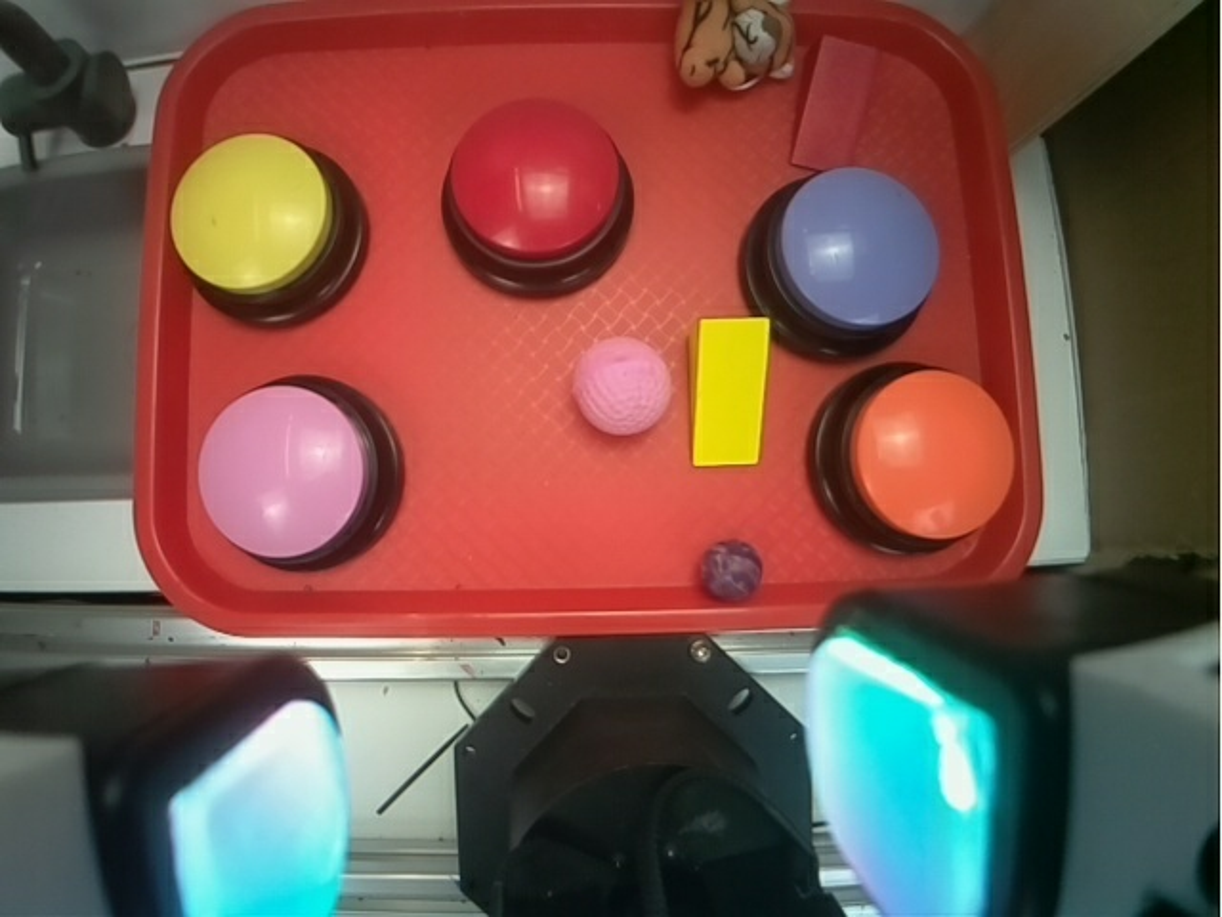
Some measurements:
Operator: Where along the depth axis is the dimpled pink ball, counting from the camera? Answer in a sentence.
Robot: It's roughly 0.250 m from the lens.
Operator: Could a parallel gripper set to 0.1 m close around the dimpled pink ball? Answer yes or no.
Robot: Yes.
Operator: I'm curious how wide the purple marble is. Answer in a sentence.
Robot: It's about 0.026 m across.
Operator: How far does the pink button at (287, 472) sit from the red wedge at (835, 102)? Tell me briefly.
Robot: Somewhere around 0.299 m.
